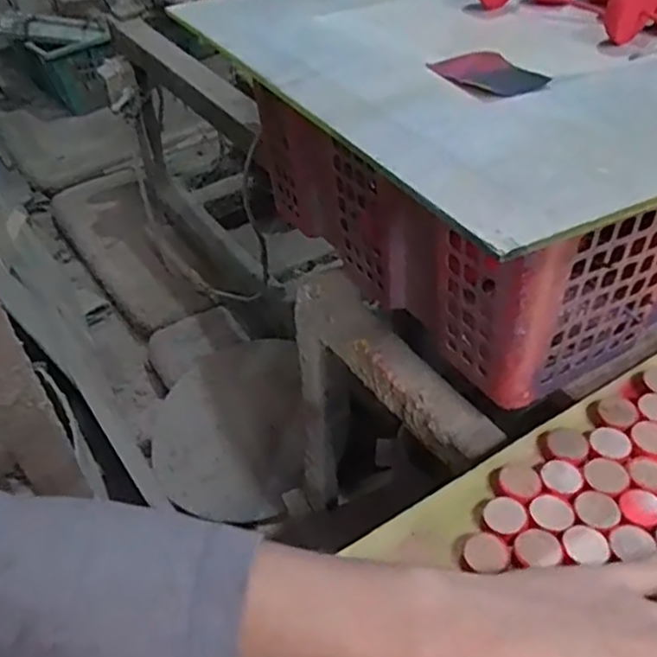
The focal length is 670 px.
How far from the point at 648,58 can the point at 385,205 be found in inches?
6.49

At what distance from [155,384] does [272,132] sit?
2.807 ft

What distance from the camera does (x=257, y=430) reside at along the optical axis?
1.074 metres

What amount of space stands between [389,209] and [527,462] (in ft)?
0.563

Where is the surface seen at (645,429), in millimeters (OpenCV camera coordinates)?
(176, 56, 375)

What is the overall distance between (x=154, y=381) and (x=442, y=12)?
0.978 meters

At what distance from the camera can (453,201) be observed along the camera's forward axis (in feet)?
0.838

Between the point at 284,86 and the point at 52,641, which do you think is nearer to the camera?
the point at 52,641

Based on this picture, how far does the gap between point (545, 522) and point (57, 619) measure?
0.228m

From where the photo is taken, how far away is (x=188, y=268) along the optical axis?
1473mm

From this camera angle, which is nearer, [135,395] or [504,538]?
[504,538]

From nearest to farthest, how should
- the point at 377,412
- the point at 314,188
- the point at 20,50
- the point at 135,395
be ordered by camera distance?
the point at 314,188 < the point at 377,412 < the point at 135,395 < the point at 20,50

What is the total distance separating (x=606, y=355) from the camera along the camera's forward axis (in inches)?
16.42

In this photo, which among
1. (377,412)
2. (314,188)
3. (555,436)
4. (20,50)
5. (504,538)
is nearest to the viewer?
(504,538)

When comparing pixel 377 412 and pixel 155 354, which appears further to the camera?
pixel 155 354

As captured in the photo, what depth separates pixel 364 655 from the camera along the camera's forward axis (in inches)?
10.28

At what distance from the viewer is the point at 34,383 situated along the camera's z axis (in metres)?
0.494

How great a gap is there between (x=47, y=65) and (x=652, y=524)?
212.1 cm

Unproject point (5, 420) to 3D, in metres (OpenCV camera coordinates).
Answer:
(-0.245, 0.070, 0.511)

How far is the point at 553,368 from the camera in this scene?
0.391m

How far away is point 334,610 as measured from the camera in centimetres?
26.7

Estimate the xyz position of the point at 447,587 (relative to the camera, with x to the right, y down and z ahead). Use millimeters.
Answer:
(48, 105, 273)

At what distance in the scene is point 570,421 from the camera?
0.390 m
